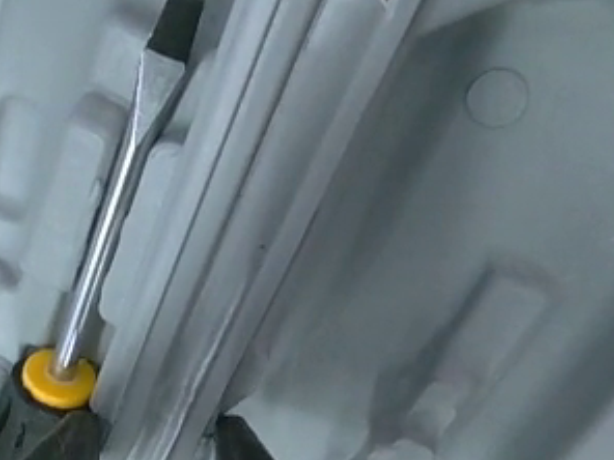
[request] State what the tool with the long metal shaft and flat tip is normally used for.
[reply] Turning slotted screws
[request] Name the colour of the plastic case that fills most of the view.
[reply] Grey
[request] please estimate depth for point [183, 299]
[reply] It's 0.131m away.
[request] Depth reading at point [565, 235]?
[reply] That's 0.136m.
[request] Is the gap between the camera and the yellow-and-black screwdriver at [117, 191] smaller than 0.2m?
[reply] Yes.
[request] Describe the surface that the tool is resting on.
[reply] It is resting on a moulded grey plastic surface with shaped recesses and raised ridges.
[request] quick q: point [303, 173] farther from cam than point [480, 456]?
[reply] No.
